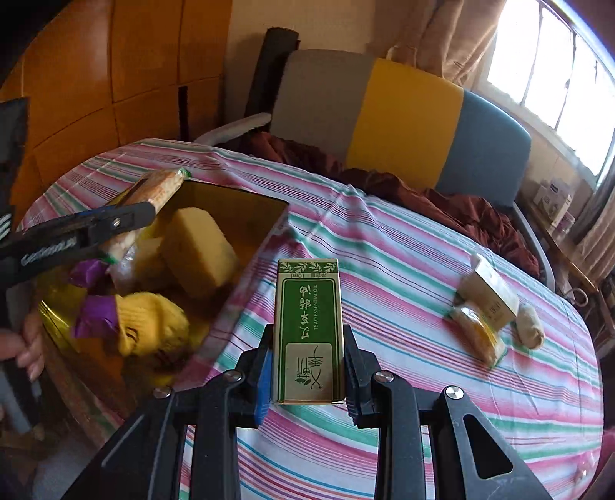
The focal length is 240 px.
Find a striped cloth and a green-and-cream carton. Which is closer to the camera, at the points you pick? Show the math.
Striped cloth: at (402, 264), depth: about 31.4 cm
Green-and-cream carton: at (308, 337), depth: about 10.0 cm
Comparison: 10.0 < 31.4
Answer: green-and-cream carton
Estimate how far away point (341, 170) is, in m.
0.510
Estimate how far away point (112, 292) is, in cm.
21.6
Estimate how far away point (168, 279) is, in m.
0.217
